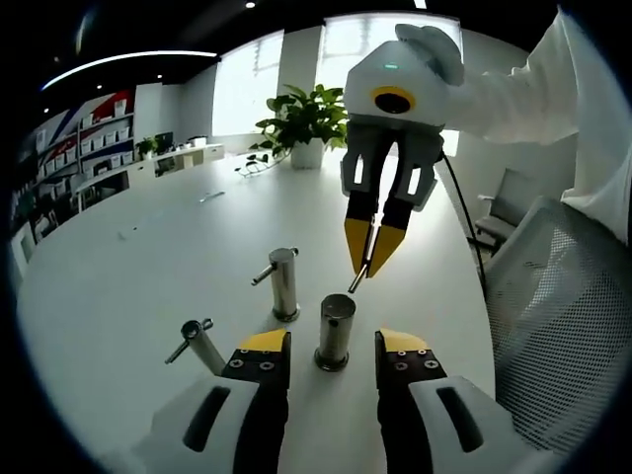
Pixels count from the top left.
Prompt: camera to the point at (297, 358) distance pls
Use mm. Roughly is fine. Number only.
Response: 143

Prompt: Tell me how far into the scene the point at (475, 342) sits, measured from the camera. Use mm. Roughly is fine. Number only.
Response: 153

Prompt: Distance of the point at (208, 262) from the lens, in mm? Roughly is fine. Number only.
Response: 236

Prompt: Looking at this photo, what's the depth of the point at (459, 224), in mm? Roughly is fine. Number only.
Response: 421

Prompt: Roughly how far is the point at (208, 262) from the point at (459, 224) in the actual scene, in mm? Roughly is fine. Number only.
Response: 501

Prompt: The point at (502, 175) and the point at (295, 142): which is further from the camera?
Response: point at (502, 175)

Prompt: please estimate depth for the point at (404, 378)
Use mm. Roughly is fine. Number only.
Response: 62

